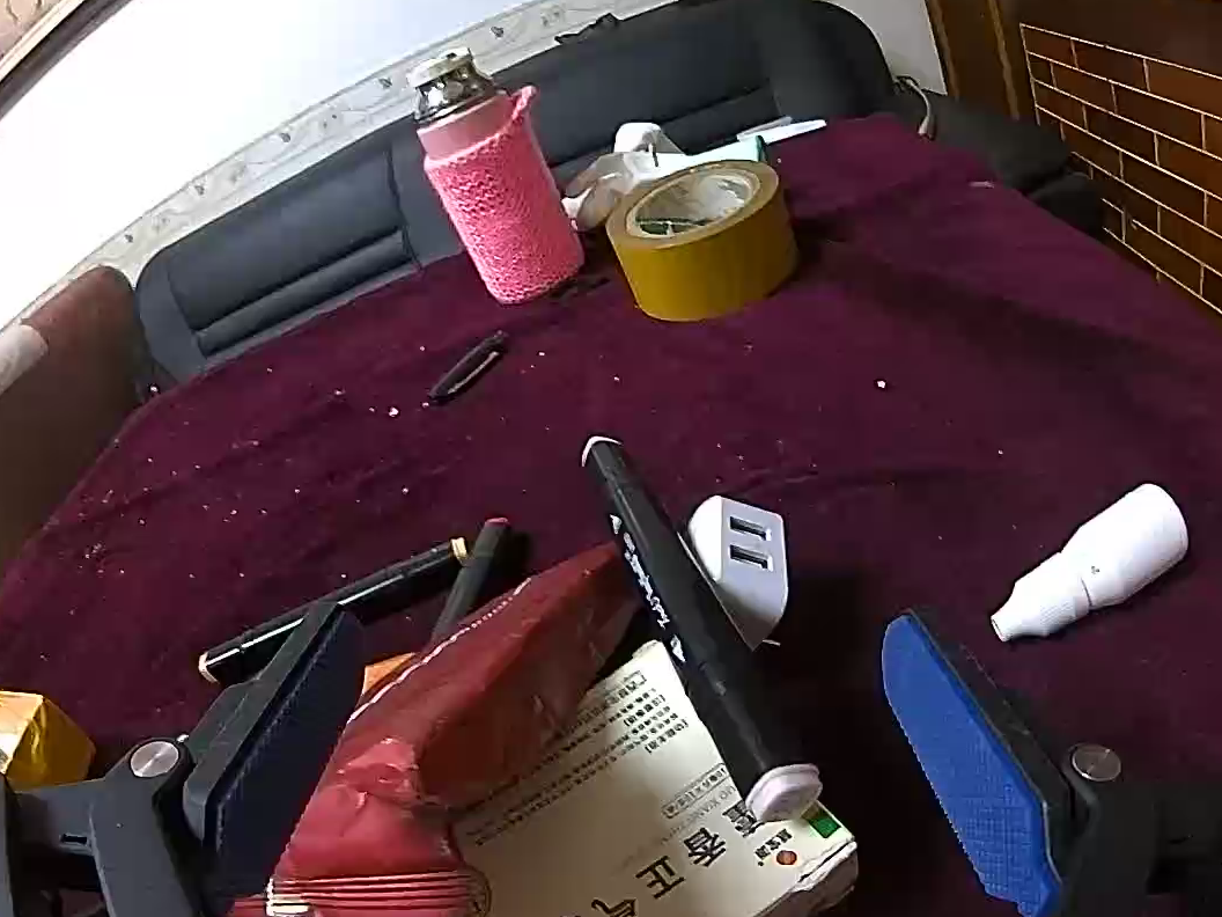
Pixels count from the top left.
If someone viewed this photo upside down, would the pink bottle at (488,170) look higher than the black pen at (475,364) to them?
no
If the yellow tape roll at (706,239) and the pink bottle at (488,170) were both pushed leftward across the camera's view, which of the pink bottle at (488,170) or the yellow tape roll at (706,239) would be in the lead?
the pink bottle
Which way would a fan aimed from the yellow tape roll at (706,239) at the black pen at (475,364) push the air, right or left as seen by the camera?
left
